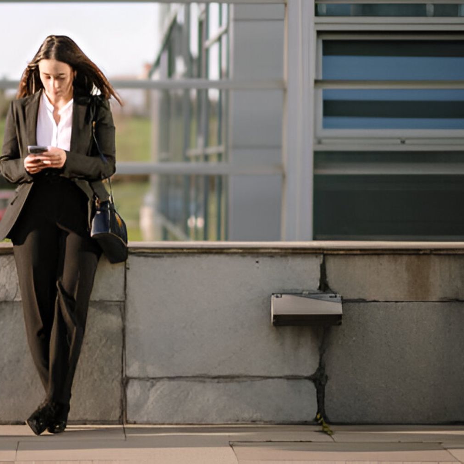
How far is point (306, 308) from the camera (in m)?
5.770
